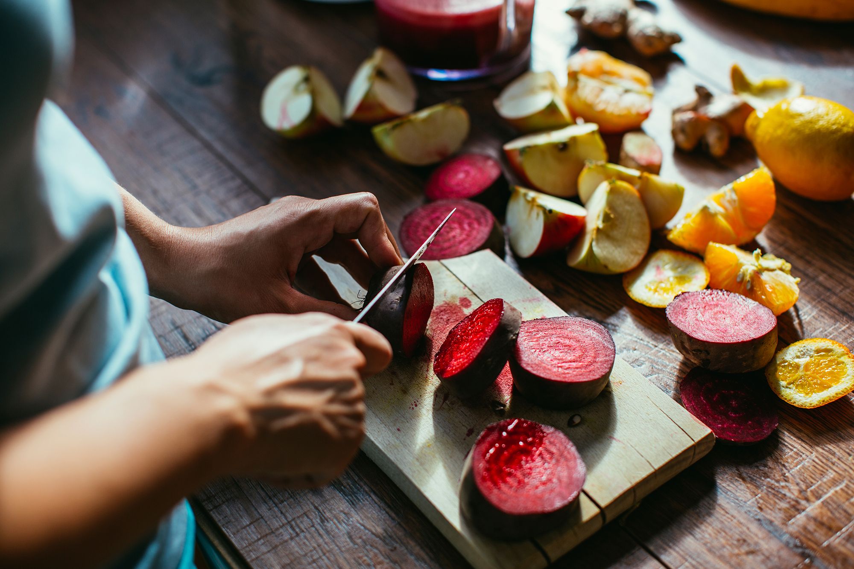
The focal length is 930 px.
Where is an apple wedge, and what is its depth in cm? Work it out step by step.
Position in the image: (556, 157)
Opposite edges: (513, 168), (603, 144)
Size in the image = sqrt((603 - 513)**2 + (168 - 144)**2) = 93 px
Physical size ~ 7.0 cm
Depth = focal length * physical size / size in the image = 930 * 7.0 / 93 = 70.0 cm
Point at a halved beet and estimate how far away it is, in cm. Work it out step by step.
Position in the image: (520, 479)
Opposite edges: (463, 516), (574, 445)
Size in the image = sqrt((574 - 463)**2 + (516 - 445)**2) = 132 px
Physical size ~ 6.9 cm
Depth = focal length * physical size / size in the image = 930 * 6.9 / 132 = 48.6 cm
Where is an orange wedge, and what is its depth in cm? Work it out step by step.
Position in the image: (728, 214)
Opposite edges: (676, 244), (773, 187)
Size in the image = sqrt((773 - 676)**2 + (244 - 187)**2) = 113 px
Physical size ~ 7.8 cm
Depth = focal length * physical size / size in the image = 930 * 7.8 / 113 = 64.2 cm
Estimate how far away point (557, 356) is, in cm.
54.6
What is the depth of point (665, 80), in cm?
81.0
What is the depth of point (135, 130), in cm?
81.0
